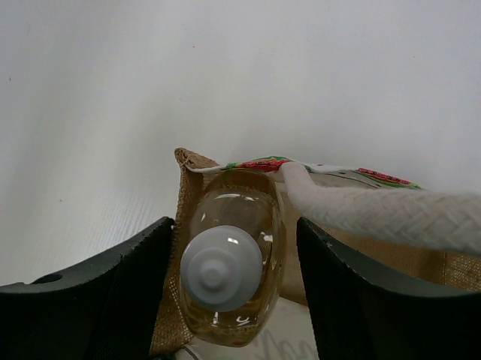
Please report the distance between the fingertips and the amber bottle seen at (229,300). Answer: 0.050 metres
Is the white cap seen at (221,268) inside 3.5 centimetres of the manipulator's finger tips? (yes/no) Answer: no
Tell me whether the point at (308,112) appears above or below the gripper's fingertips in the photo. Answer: above
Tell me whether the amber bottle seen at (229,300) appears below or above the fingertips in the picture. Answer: below
